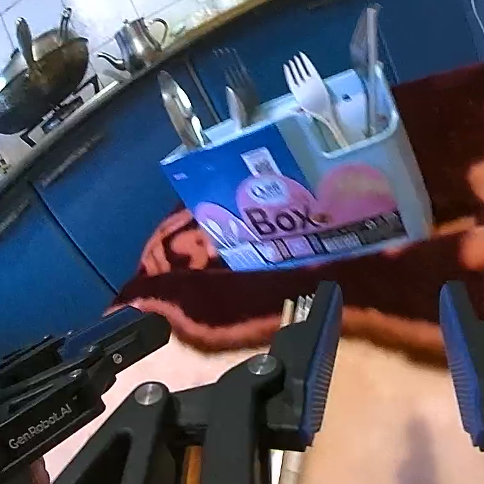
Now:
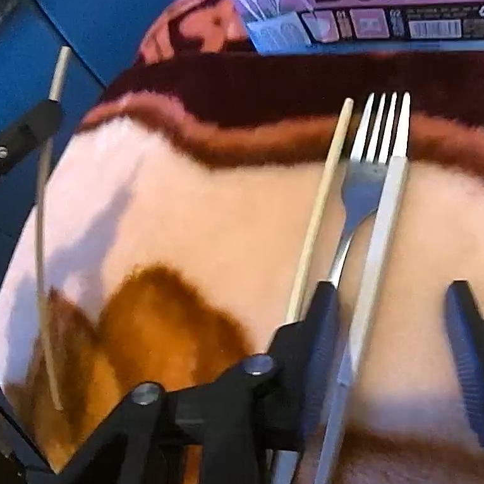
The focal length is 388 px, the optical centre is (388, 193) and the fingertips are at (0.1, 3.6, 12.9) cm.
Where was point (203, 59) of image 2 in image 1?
[193, 275]
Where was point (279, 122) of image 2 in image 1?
[247, 321]
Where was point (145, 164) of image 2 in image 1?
[163, 355]
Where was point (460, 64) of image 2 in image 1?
[362, 264]
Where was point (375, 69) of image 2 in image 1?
[306, 277]
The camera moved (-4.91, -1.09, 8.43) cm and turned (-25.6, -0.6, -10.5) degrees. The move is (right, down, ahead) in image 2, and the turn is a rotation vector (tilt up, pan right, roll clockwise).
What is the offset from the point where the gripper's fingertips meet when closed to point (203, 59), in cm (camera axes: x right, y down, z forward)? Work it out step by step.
In image 1: (193, 275)
Lens distortion: too large to triangulate
Depth by eye ≈ 23.5 cm
Right of the camera ≈ -12.8 cm
Down from the camera ≈ -9.3 cm
From the fingertips = (right, down, depth) - fingertips = (-12.8, -9.3, 23.5) - (0.1, 3.6, 12.9) = (-12.9, -12.9, 10.6) cm
Between the fingers? no
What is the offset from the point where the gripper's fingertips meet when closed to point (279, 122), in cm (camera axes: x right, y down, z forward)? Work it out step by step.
In image 1: (247, 321)
Lens distortion: too large to triangulate
Depth by eye ≈ 18.4 cm
Right of the camera ≈ -5.4 cm
Down from the camera ≈ -3.5 cm
From the fingertips = (right, down, depth) - fingertips = (-5.4, -3.5, 18.4) - (0.1, 3.6, 12.9) = (-5.5, -7.1, 5.5) cm
Between the fingers? no
